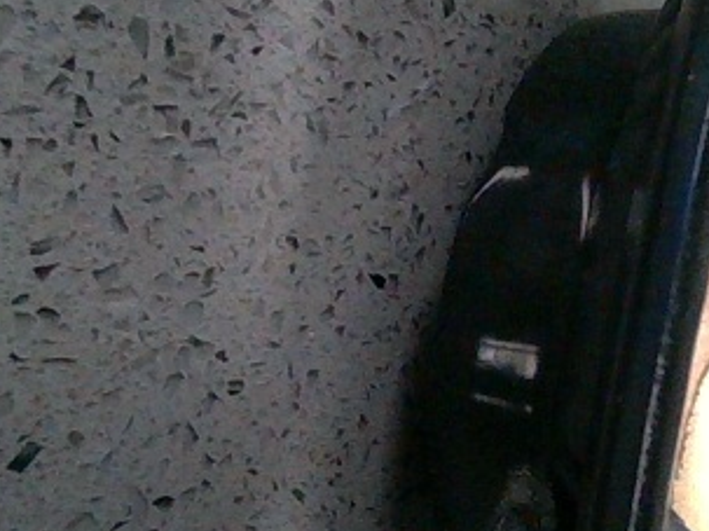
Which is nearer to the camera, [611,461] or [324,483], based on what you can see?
[611,461]

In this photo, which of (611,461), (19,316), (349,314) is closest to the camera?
(611,461)

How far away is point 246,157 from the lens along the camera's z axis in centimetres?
10.8

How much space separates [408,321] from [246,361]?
0.105 ft

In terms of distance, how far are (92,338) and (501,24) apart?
0.082m

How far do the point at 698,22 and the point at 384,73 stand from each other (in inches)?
2.48

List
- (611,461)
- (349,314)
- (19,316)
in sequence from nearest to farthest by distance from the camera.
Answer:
1. (611,461)
2. (19,316)
3. (349,314)

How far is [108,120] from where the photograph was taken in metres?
0.094

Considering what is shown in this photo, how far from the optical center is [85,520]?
0.099 meters

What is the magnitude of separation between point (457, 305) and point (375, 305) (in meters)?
0.015

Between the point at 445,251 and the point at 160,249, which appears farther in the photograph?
the point at 445,251

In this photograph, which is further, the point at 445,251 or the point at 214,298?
the point at 445,251

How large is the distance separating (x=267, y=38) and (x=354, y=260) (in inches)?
1.29

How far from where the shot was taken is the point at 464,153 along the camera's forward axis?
142 mm

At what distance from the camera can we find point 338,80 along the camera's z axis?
11.8cm

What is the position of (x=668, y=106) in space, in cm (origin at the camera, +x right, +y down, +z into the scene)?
(2.3, -1.2, 6.7)

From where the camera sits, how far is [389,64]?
125mm

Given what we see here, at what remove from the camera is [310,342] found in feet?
0.399

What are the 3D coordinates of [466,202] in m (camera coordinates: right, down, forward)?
(0.018, -0.010, 0.145)

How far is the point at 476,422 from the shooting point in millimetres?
134

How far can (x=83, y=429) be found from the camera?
97 mm

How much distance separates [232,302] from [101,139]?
2.5 cm

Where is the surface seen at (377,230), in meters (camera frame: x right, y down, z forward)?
(0.003, -0.005, 0.129)
